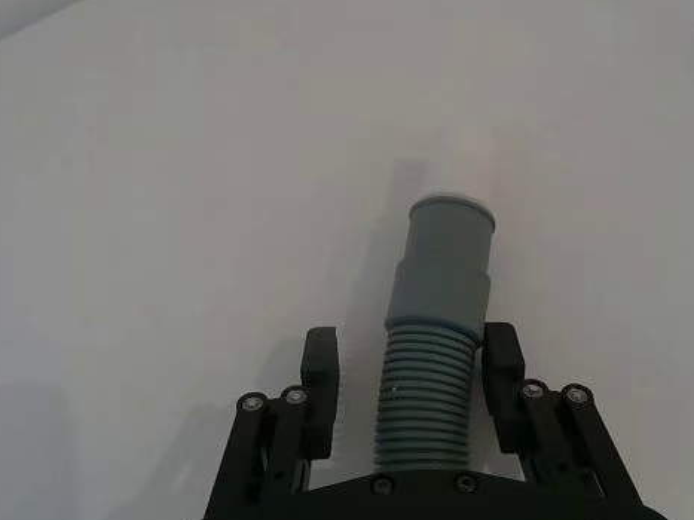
Give me the width of the smooth grey cuff, please.
[A] 53 mm
[B] 77 mm
[C] 25 mm
[D] 36 mm
=> C
At what distance from the camera does the smooth grey cuff appear?
[A] 83 mm
[B] 334 mm
[C] 167 mm
[D] 42 mm
=> C
